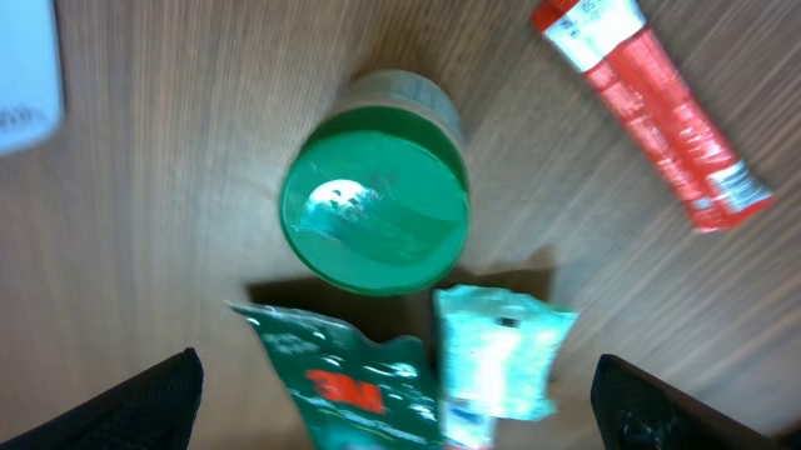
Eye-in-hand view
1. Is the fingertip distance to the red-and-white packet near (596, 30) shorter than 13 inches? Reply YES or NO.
YES
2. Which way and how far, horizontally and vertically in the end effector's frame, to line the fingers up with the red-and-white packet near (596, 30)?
3.2 inches right, 2.9 inches up
